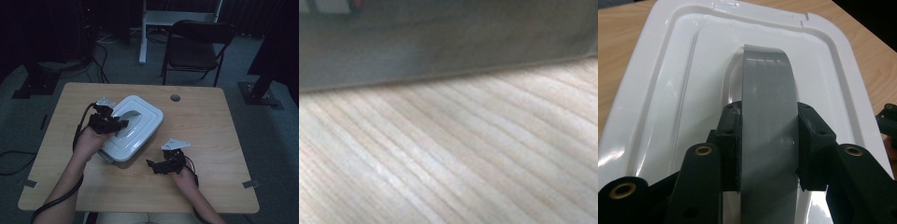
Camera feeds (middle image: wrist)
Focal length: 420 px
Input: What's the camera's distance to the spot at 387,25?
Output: around 13.4 cm
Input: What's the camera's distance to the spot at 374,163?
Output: around 14.5 cm
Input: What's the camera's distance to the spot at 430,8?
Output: around 13.1 cm
